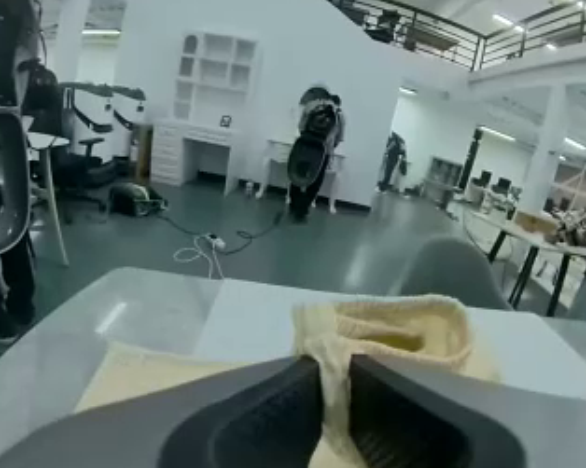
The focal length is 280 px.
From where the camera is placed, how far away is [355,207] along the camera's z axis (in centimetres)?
393.7

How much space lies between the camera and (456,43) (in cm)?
410.8

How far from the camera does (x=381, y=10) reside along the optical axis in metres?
4.385

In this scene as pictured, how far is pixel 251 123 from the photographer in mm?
3487

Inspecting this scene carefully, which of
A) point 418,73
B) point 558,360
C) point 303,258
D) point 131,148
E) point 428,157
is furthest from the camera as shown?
point 428,157

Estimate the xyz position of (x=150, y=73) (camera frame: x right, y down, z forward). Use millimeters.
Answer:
(-1925, -2049, 3227)

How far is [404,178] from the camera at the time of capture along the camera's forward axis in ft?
18.629

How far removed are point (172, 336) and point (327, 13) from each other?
3944mm

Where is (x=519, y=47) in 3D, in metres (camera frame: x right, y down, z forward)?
(3.734, -3.135, 3.223)

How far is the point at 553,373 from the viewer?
1.141ft

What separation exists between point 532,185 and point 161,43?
503.3 centimetres

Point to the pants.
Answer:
(334, 399)

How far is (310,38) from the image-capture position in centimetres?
307.7

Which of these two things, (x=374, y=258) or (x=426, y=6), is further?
(x=426, y=6)

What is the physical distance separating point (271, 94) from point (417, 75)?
3.040 meters

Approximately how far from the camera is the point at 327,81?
327.9 cm

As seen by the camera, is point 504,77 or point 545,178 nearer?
point 545,178

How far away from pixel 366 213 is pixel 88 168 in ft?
10.670
